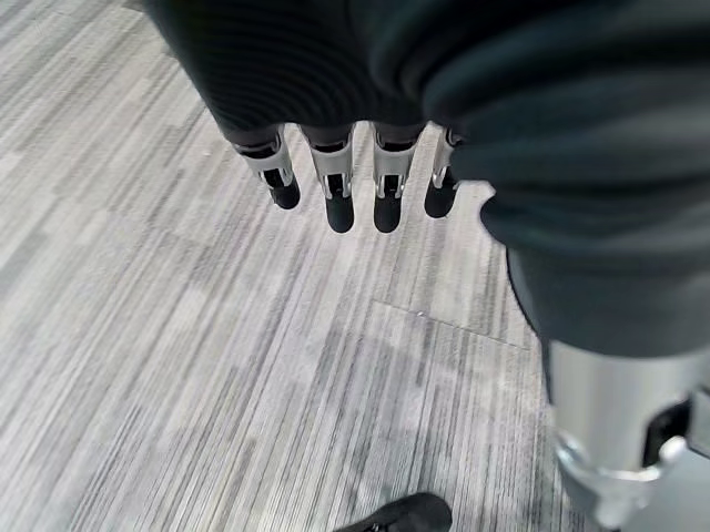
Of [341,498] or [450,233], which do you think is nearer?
[341,498]

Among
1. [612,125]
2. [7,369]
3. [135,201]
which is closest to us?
[612,125]

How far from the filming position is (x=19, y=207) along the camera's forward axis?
0.56 m

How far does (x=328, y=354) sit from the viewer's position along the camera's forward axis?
56.4 cm

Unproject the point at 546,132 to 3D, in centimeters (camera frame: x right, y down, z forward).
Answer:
(2.6, -2.2, 5.0)

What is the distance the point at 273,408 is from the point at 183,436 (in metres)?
0.12

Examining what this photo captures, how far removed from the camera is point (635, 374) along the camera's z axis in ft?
0.22

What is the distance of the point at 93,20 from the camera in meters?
0.74

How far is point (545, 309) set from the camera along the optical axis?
7.0cm

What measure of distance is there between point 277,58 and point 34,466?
613 mm

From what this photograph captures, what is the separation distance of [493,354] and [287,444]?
1.219 ft

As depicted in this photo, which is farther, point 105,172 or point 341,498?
point 105,172

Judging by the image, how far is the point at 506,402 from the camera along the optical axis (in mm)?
585

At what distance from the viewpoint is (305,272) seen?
612mm

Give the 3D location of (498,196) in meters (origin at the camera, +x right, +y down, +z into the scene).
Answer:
(0.026, -0.017, 0.066)

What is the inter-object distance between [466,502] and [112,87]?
98.0 centimetres

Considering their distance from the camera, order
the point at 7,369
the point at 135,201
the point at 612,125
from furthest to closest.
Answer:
the point at 135,201, the point at 7,369, the point at 612,125

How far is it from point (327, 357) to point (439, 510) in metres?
0.27

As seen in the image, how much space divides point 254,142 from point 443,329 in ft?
1.81

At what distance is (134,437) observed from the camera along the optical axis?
0.47 meters

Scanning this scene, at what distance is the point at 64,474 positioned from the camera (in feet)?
1.44

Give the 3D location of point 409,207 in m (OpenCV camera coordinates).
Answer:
(0.094, -0.159, 0.701)

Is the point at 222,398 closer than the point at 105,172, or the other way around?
the point at 222,398
